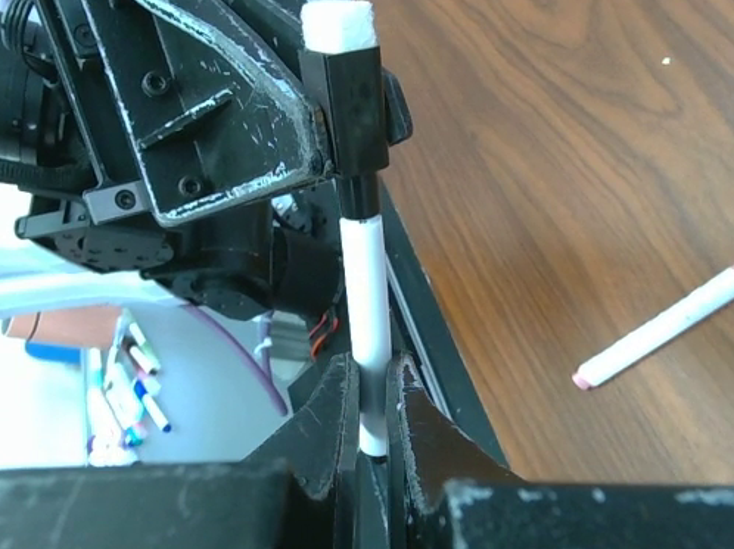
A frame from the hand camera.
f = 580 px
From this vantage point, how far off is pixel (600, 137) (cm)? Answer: 33.1 cm.
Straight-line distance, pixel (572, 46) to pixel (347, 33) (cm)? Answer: 30.7 cm.
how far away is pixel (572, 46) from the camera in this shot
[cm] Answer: 35.9 cm.
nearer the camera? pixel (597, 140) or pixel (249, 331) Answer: Pixel (597, 140).
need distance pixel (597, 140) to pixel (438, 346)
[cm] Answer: 16.2 cm.
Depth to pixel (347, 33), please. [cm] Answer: 10.0 cm.
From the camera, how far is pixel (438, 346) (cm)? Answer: 38.9 cm.
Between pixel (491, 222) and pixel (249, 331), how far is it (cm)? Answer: 27.6 cm.
